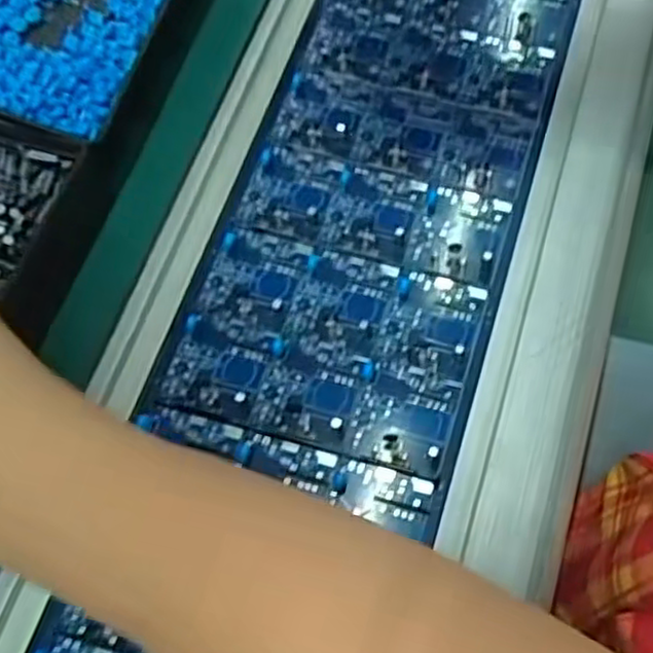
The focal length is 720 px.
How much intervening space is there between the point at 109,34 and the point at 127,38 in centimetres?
1.0

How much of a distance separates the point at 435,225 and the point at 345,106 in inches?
3.32

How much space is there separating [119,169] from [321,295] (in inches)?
4.52

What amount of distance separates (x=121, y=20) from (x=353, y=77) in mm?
114

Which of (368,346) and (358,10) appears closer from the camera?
(368,346)

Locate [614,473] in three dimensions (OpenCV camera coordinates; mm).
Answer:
(153, 78, 364)

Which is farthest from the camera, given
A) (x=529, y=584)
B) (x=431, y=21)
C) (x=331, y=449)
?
(x=431, y=21)

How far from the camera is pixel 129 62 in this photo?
35.7 cm

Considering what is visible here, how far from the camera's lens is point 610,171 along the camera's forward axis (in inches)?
13.70

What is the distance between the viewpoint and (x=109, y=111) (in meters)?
0.345

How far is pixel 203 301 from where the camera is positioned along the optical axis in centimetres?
33.9

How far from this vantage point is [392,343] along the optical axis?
0.320 m

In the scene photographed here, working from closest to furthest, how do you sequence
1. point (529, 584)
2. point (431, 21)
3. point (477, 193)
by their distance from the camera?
point (529, 584), point (477, 193), point (431, 21)

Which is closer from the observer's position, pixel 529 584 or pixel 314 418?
pixel 529 584

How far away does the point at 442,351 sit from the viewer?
315mm

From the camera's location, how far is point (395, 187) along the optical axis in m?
0.356

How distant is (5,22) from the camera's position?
370 mm

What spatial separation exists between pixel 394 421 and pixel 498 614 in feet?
0.359

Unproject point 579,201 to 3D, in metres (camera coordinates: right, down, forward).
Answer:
(0.122, -0.060, 0.342)

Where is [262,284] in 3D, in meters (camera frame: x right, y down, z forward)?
(-0.028, -0.018, 0.340)

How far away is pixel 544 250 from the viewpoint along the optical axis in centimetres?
33.1

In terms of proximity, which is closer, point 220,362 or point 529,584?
point 529,584

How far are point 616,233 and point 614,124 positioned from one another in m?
0.059
